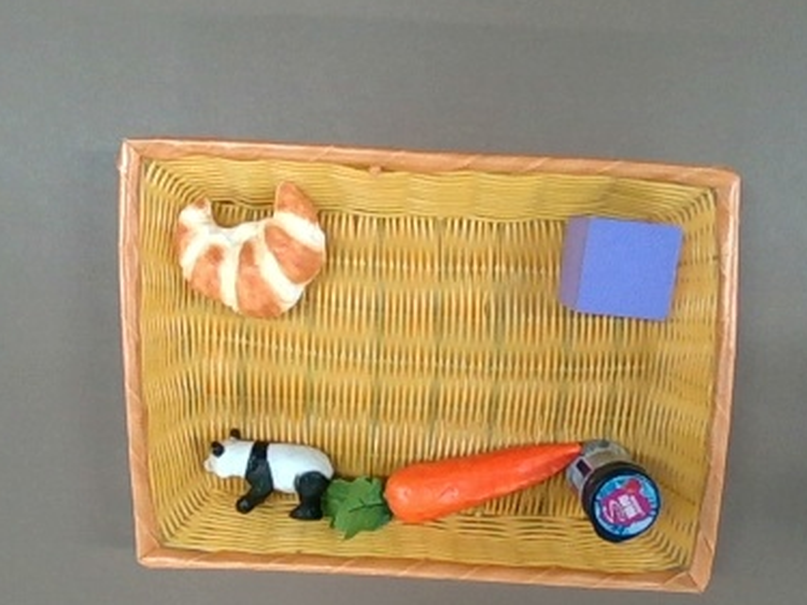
<question>Does the basket at pixel (429,343) have a width larger than 6 inches?
(a) Yes
(b) No</question>
<answer>(a) Yes</answer>
<question>What would a ruler say the basket at pixel (429,343) is, lengthwise?
(a) 29.9 inches
(b) 15.7 inches</question>
<answer>(b) 15.7 inches</answer>
<question>Looking at this photo, what's the depth of the basket at pixel (429,343)?
(a) 23.8 inches
(b) 51.1 inches</question>
<answer>(a) 23.8 inches</answer>
